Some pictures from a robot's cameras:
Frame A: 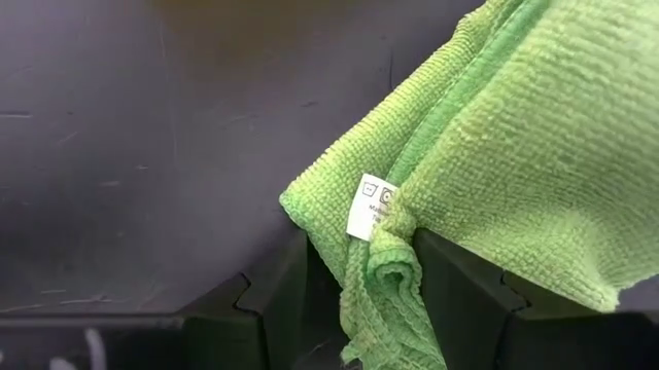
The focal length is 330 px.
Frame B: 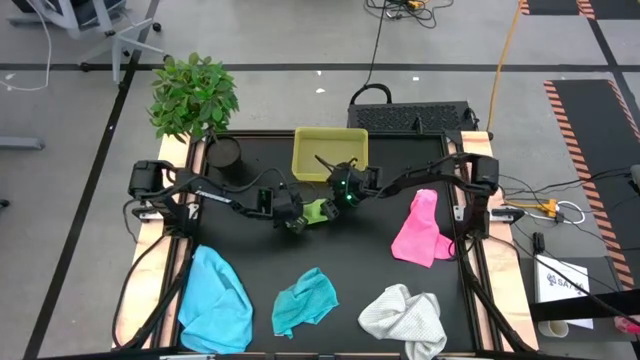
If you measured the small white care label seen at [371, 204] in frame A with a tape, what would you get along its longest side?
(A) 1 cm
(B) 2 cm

B

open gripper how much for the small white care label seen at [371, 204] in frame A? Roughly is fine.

1 cm

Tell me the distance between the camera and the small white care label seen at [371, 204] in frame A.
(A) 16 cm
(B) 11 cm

B

